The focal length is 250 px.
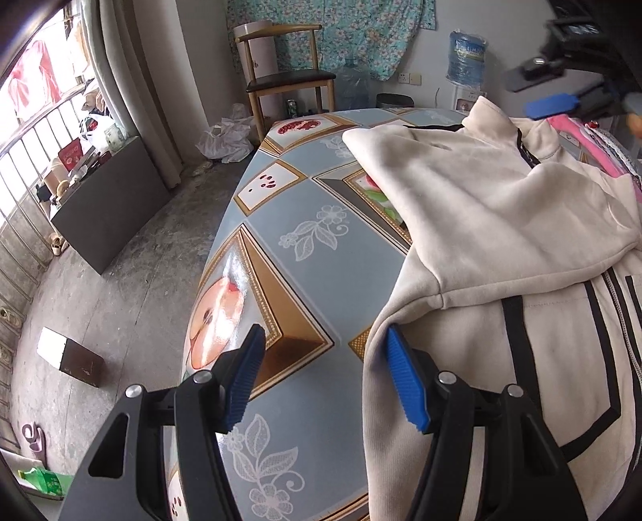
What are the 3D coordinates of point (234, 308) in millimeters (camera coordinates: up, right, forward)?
(-25, -55, 149)

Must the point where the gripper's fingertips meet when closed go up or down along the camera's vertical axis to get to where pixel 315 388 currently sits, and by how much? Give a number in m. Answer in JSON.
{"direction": "down", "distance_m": 0.024}

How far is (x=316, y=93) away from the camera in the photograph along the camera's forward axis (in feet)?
3.75

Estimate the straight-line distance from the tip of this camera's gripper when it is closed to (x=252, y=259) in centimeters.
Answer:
7.5

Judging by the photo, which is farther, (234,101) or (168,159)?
(234,101)

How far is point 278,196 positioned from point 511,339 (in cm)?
20.8

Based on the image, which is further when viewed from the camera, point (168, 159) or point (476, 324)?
point (168, 159)

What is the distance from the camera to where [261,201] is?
8.34 inches

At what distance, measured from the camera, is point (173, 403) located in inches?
2.48

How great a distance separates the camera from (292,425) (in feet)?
0.33

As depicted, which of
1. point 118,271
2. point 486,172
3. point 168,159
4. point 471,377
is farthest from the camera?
point 168,159

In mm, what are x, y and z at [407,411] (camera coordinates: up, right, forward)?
(-53, 32, 77)

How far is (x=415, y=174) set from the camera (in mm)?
178

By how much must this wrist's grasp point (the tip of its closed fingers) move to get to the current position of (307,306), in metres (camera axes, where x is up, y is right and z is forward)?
(0.014, -0.008, 0.010)

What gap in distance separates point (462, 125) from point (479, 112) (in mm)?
35

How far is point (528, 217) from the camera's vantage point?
155mm

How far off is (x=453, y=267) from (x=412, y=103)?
148.4 centimetres

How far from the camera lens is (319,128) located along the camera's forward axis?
0.29m

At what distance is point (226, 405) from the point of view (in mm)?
65

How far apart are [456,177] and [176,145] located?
1560mm

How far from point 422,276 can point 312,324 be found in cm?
6.6

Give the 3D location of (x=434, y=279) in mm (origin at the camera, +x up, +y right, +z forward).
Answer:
(-5, 61, 123)

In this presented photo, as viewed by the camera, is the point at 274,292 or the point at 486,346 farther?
the point at 274,292

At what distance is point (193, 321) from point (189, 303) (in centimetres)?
62.7

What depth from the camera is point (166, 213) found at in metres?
1.00

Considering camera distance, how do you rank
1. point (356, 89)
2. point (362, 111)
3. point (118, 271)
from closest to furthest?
1. point (362, 111)
2. point (118, 271)
3. point (356, 89)

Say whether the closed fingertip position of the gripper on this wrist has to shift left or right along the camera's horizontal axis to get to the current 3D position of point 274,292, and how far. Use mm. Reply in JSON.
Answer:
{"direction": "left", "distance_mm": 28}
